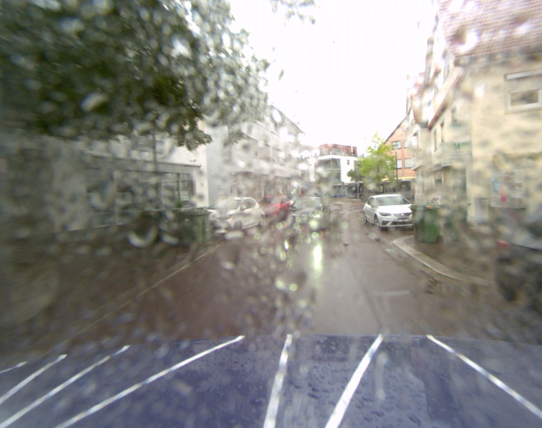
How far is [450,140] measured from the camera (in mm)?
12718

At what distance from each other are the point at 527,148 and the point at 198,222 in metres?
10.8

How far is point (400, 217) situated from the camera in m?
10.1

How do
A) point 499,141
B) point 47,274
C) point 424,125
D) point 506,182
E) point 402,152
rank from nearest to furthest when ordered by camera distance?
1. point 47,274
2. point 506,182
3. point 499,141
4. point 424,125
5. point 402,152

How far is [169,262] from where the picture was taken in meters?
7.16

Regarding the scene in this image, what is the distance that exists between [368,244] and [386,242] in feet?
2.02

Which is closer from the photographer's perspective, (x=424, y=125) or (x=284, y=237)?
(x=284, y=237)

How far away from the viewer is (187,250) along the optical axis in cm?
828

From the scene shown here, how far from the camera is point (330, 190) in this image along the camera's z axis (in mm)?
64056

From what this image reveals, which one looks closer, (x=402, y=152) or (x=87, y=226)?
(x=87, y=226)

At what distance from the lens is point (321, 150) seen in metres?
65.0

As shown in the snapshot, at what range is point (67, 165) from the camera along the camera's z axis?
9.70 meters

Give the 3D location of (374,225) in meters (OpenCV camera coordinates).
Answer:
(4.45, 0.49, 11.31)

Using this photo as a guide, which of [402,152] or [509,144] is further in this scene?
[402,152]

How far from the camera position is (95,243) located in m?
10.3

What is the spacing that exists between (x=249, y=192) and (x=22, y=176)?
13.8m

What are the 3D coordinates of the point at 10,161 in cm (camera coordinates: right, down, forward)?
(-927, -190, 1038)

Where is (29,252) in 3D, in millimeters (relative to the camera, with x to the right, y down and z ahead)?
(-7292, 1139, 8960)

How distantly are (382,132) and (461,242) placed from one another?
1655cm

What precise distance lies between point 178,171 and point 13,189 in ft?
19.0

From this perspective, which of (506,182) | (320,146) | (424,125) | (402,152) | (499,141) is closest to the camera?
(506,182)

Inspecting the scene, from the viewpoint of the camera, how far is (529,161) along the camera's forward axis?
24.2ft

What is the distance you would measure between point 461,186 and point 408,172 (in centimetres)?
3573
